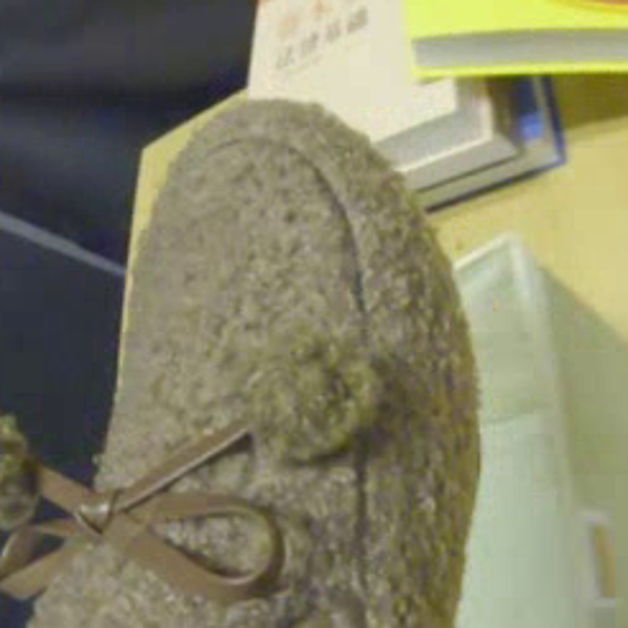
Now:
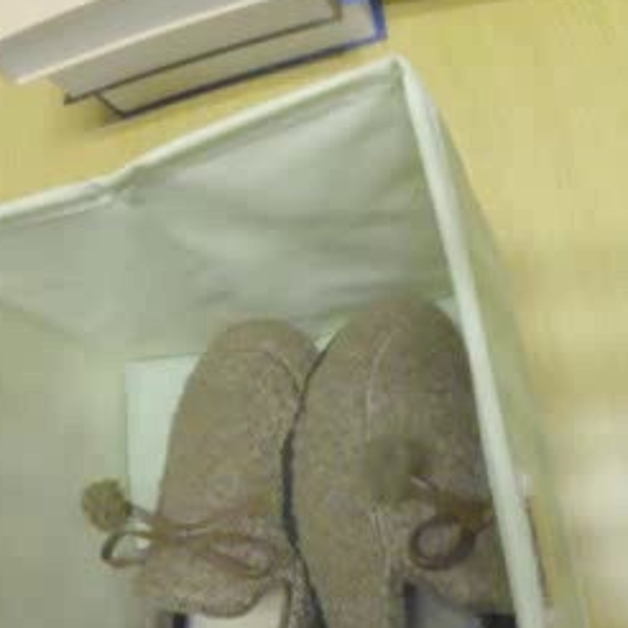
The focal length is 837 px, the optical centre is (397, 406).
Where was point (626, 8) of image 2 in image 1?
out of view
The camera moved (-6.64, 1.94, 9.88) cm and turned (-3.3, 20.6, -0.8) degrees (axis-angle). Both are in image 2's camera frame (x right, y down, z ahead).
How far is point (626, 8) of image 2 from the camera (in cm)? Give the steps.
Match in image 1: out of view, so can't triangulate
Estimated depth ≈ 39.5 cm
